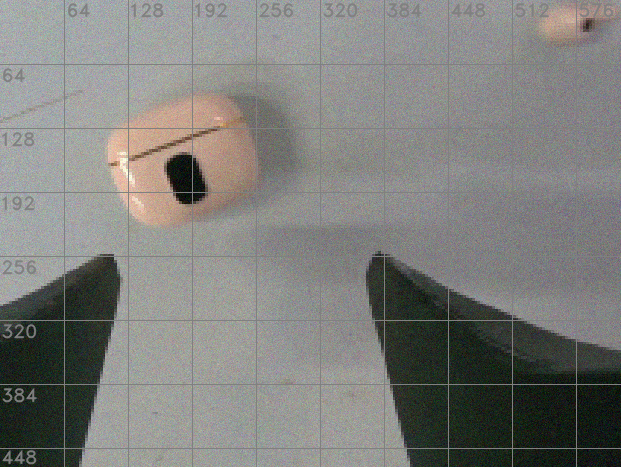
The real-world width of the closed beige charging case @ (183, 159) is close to 5.2 cm.
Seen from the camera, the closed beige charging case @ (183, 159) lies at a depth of 16.7 cm.
